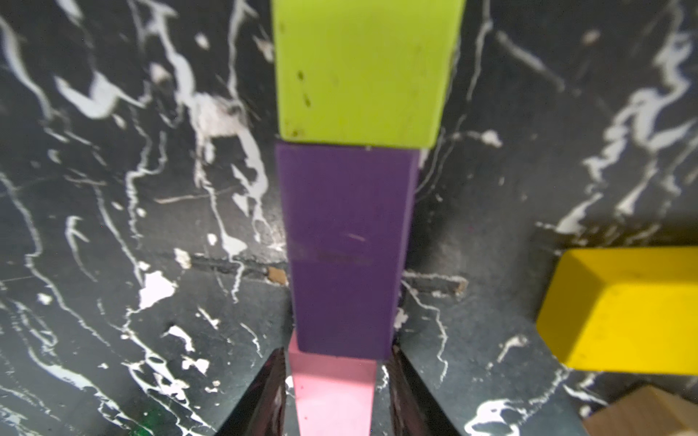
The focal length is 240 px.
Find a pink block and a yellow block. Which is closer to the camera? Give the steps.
Pink block: at (333, 382), depth ≈ 8.1 cm
Yellow block: at (619, 312), depth ≈ 5.9 cm
Compare the depths: 5.9 < 8.1
Closer to the camera: yellow block
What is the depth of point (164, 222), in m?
0.080
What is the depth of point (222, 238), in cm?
8.0
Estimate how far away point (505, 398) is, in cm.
10.0
